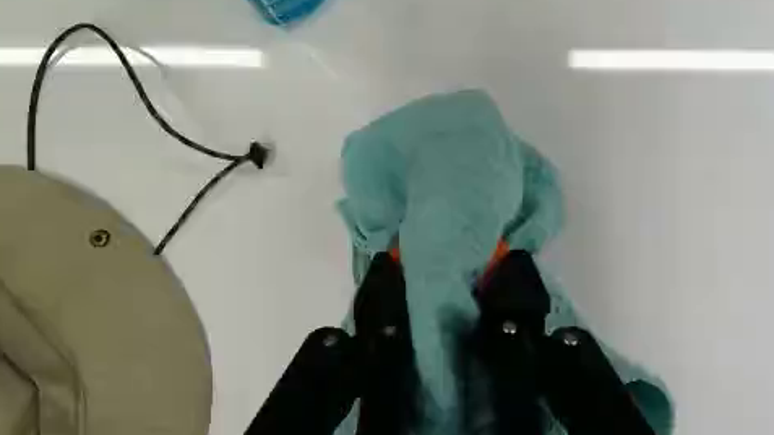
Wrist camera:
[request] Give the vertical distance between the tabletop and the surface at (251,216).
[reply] 0.0 centimeters
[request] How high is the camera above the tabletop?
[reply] 28.6 centimeters
